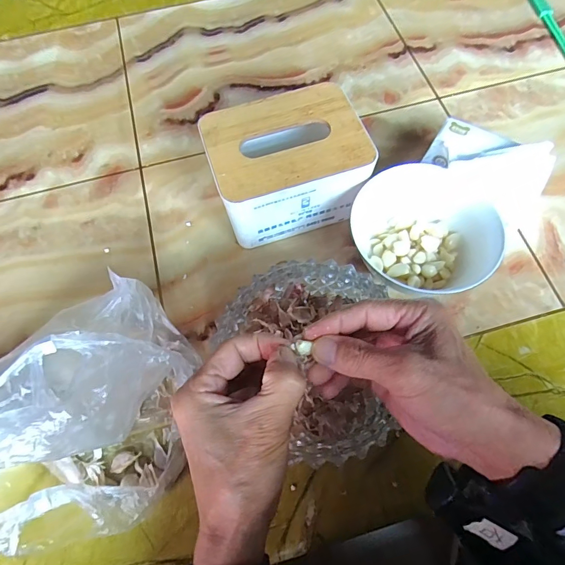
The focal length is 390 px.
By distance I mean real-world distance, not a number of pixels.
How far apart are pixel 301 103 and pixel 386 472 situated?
366 millimetres

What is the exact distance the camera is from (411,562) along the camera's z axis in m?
0.659

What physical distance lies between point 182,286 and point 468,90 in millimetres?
463

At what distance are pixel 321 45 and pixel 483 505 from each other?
0.603 meters

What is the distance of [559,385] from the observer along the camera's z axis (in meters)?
0.373

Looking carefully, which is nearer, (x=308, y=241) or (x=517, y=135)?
(x=308, y=241)

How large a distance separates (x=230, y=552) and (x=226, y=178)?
0.954ft

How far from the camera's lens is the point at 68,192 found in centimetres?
48.7

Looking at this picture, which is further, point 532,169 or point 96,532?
point 532,169

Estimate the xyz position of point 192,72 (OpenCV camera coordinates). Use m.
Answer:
(-0.130, -0.305, 0.568)

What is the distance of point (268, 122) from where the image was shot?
15.60 inches

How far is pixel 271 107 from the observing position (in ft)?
1.325

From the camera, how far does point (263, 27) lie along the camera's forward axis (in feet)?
1.994

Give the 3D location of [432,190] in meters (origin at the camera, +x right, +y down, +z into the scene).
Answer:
(0.151, -0.092, 0.394)

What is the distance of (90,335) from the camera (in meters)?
0.291

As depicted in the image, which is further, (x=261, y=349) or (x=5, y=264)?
(x=5, y=264)

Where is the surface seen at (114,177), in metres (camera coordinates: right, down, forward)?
(-0.213, -0.133, 0.494)

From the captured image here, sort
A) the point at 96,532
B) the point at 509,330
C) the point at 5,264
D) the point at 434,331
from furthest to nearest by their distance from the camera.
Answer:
1. the point at 5,264
2. the point at 509,330
3. the point at 96,532
4. the point at 434,331

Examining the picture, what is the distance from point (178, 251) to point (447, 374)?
12.53 inches

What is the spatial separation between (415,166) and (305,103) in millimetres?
129

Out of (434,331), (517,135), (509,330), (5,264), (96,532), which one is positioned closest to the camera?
(434,331)

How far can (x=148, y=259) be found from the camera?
0.442 m

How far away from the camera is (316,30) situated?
0.597 m
